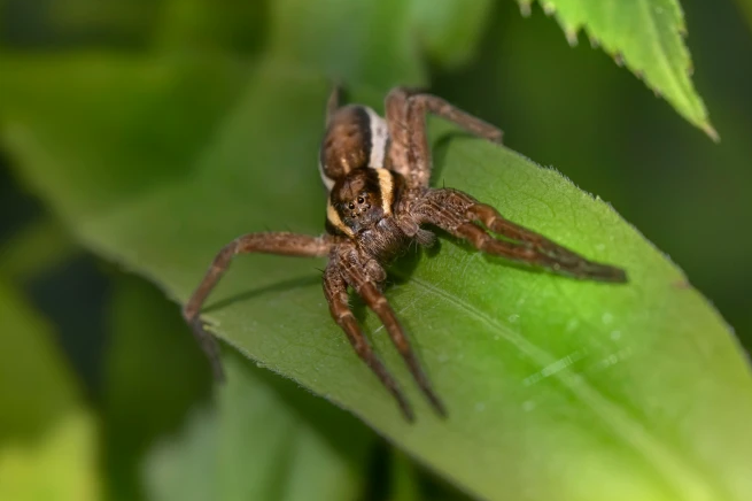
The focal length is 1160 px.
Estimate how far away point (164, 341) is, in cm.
10.7
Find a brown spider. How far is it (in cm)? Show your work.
Pixel: (390, 223)
Opposite edges: (187, 302), (618, 268)
Size in pixels = √((618 - 187)² + (302 - 268)²) = 432 px
Real size ≈ 3.4 cm
Distance from the camera = focal length · real size / size in pixels = 1160 · 3.4 / 432 = 9.1 cm
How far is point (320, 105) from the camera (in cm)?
10.2
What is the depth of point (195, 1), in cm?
11.3
